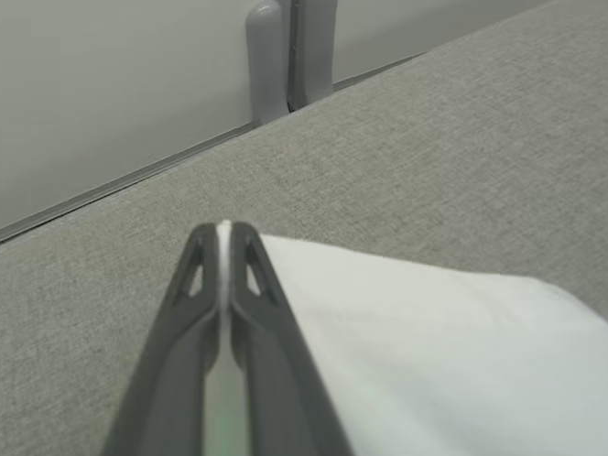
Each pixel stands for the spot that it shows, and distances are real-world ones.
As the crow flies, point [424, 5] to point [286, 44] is 18.5 cm.
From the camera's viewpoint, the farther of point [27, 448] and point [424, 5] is point [424, 5].
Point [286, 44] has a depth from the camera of 48.1 cm.
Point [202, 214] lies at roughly 18.5 cm from the camera.
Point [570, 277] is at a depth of 16.4 cm.
